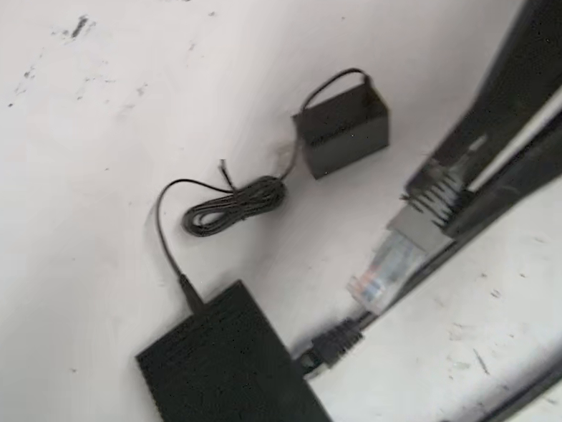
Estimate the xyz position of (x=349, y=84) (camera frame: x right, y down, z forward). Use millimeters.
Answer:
(43, -80, 327)

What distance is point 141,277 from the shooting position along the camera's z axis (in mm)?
291

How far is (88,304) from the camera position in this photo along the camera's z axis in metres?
0.289

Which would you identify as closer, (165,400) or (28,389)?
(165,400)

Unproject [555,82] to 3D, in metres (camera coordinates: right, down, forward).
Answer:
(0.063, -0.029, 0.124)

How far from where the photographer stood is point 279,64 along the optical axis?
347 millimetres

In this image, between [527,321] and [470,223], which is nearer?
[470,223]

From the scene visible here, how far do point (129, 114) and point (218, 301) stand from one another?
0.175 meters

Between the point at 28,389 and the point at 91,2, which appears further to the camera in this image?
the point at 91,2

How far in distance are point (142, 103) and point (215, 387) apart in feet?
0.695

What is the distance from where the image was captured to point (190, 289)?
26.4 centimetres

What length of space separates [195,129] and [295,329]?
0.488ft

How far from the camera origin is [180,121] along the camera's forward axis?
34.1 centimetres

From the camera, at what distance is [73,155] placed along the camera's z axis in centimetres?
34.5

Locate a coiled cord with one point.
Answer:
(229, 207)

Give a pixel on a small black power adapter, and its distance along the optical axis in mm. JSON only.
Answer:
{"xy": [341, 129], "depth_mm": 271}

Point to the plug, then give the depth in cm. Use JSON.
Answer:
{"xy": [386, 264], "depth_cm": 14.3}

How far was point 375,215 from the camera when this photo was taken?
0.930 feet

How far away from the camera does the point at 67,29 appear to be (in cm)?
41.4

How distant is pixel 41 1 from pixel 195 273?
33.9 cm
